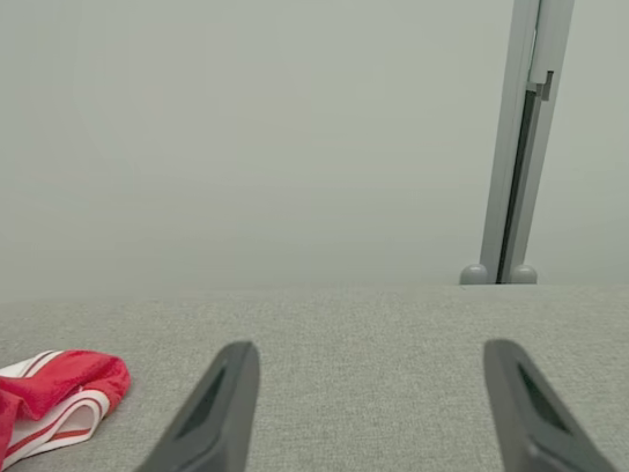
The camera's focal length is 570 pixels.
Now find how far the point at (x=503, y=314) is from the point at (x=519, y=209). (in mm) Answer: 405 millimeters.
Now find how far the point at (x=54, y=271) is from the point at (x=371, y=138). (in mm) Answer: 480 millimeters.
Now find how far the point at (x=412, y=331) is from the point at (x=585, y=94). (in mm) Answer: 489 millimeters.
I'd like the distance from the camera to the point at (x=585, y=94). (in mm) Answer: 717 millimeters.
